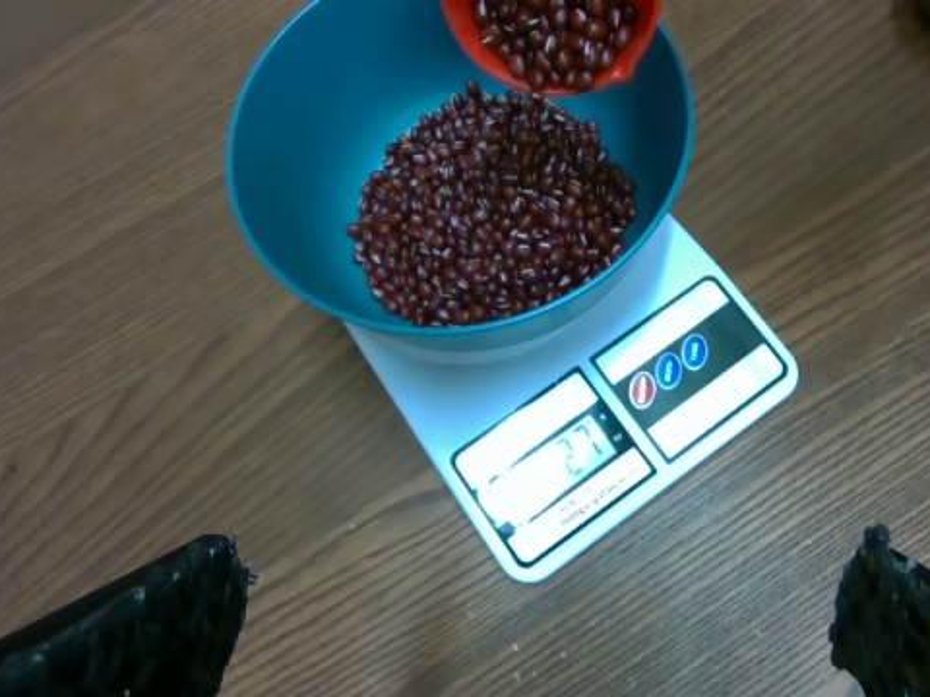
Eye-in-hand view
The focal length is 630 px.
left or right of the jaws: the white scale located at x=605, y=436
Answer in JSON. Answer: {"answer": "right"}
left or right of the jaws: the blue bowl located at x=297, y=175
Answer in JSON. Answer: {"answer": "left"}
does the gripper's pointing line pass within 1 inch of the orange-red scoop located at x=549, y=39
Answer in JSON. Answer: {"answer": false}
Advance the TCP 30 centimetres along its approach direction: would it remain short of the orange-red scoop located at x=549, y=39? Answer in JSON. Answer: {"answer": false}
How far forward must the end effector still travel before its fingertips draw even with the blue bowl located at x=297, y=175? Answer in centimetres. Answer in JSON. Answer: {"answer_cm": 19}
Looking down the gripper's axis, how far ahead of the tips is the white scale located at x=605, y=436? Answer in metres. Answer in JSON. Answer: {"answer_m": 0.15}
